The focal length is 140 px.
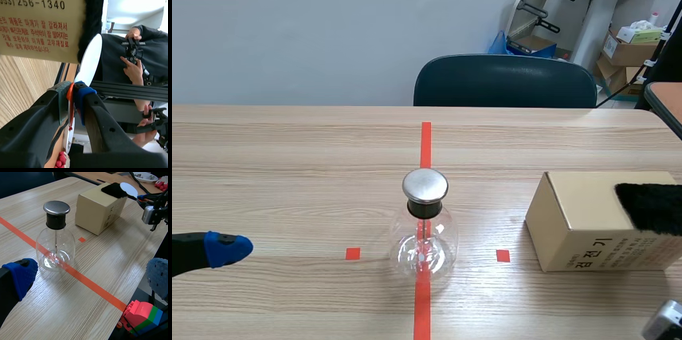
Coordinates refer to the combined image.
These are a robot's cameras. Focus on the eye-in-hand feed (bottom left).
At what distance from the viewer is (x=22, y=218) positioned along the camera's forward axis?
468 millimetres

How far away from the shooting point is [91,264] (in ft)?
1.211

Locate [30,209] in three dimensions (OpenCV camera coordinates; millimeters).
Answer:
(-197, -171, 508)

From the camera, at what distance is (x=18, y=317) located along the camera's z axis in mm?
258

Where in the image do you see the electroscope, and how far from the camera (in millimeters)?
(55, 242), 286 millimeters

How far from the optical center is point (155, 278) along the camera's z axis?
0.322 ft

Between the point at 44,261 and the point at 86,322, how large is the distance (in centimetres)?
16.3

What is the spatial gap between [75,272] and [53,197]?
15.73 inches

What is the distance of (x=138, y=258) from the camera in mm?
406

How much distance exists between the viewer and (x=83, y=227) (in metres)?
0.465

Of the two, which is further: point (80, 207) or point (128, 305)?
point (80, 207)

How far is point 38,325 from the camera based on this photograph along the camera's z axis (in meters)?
0.254

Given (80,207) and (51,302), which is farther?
(80,207)

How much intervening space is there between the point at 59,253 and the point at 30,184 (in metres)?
0.522

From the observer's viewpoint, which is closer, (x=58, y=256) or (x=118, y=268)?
(x=58, y=256)

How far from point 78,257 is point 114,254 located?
110mm

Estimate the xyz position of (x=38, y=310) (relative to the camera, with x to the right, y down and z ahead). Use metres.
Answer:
(-0.092, 0.110, 0.272)

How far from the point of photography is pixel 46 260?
1.034 ft
